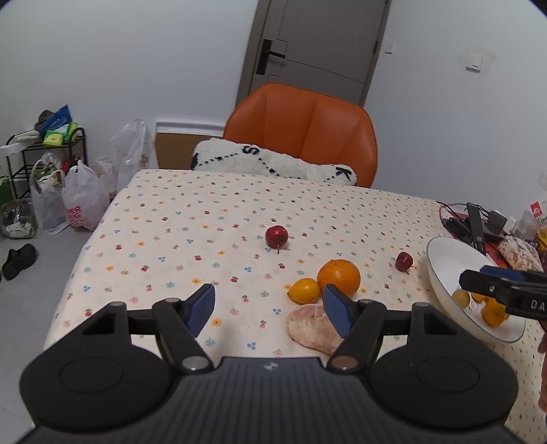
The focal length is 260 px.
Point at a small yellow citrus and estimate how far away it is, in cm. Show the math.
Location: (304, 290)
Endpoints: (288, 298), (319, 286)
Size in the image = sqrt((319 - 288)**2 + (298 - 286)**2) = 33 px
Actual size ~ 3.0 cm
Depth = focal length * actual size / size in the image = 260 * 3.0 / 33 = 23.6 cm
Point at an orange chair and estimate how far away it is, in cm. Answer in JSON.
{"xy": [304, 133], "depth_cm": 78.3}
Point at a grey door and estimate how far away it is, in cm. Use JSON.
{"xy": [318, 51], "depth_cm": 133.4}
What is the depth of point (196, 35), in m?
1.135
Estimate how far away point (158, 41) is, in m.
1.094
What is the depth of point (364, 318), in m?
0.086
